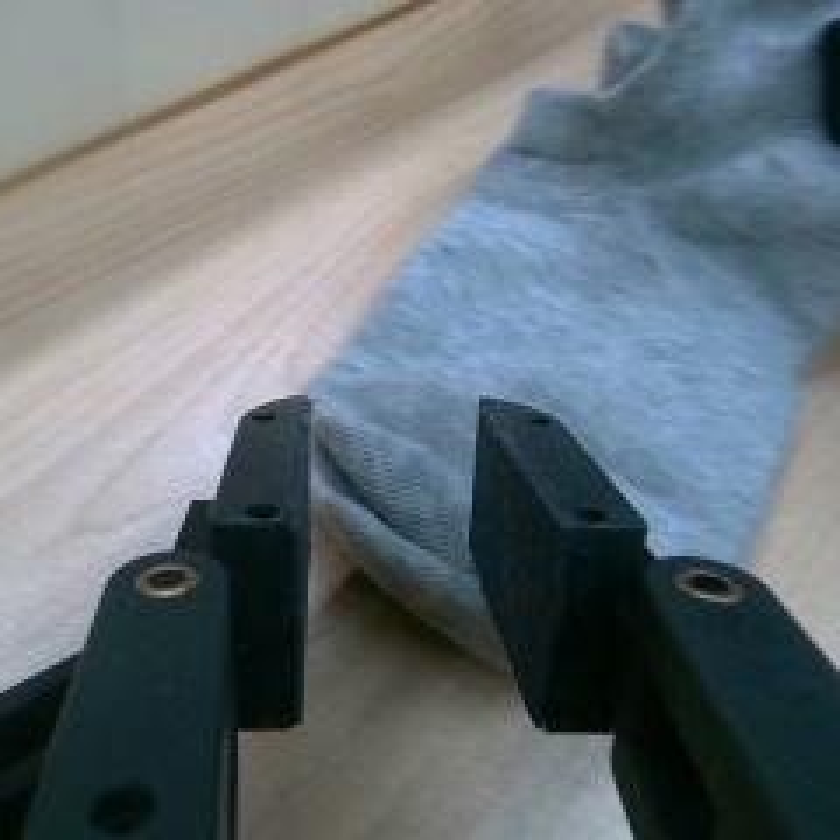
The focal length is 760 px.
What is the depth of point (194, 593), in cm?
6.7
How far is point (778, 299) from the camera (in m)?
0.152
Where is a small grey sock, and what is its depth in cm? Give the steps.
Pixel: (670, 239)
Endpoints: (477, 186), (790, 422)
Size in pixels = √((790 − 477)² + (422 − 186)²) = 392 px
Actual size ≈ 8.1 cm
Depth = focal length × actual size / size in pixels = 760 × 8.1 / 392 = 15.7 cm
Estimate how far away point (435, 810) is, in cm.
10.3
